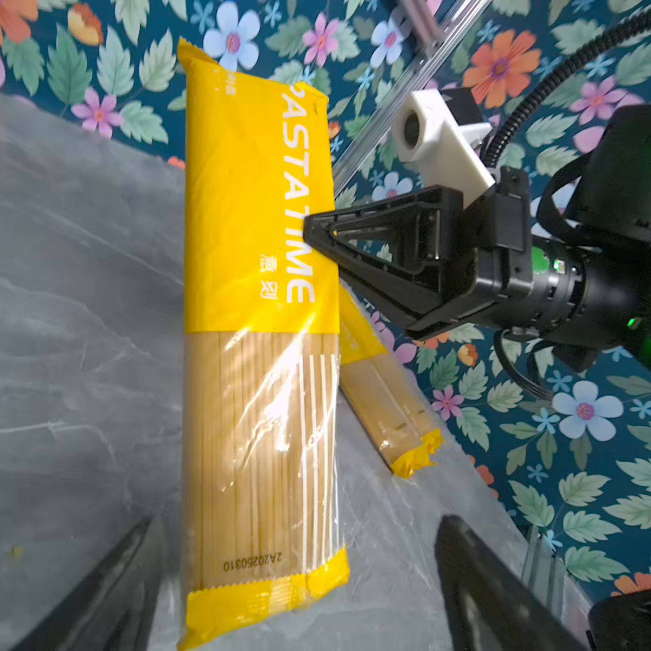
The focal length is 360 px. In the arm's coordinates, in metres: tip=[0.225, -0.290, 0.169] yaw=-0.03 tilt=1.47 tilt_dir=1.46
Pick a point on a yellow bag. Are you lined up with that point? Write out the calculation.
Yellow bag: at (265, 554)
Spot straight below the gripper: below the image
Error right in the image ≈ 0.033 m
Error up in the image ≈ 0.033 m
Image right, in the arm's axes = (cos(yaw), sin(yaw)) = (cos(-0.03), sin(-0.03)) = (1.000, -0.030)
Image up, in the arm's axes = (-sin(yaw), cos(yaw)) = (0.030, 1.000)
Move = error right · image right + error up · image up = 0.033 · (1.000, -0.030) + 0.033 · (0.030, 1.000) = (0.034, 0.032) m
New position = tip + move = (0.225, -0.290) + (0.034, 0.032) = (0.259, -0.258) m
Distance to move = √(0.034² + 0.032²) = 0.047 m
Lined up (within 0.02 m)? 0.047 ≥ 0.02, so no
